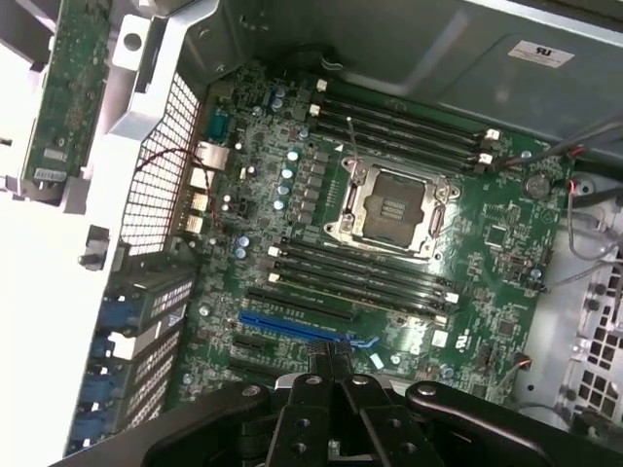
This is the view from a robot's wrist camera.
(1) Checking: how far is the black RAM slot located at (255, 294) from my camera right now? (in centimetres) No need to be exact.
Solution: About 32 centimeters.
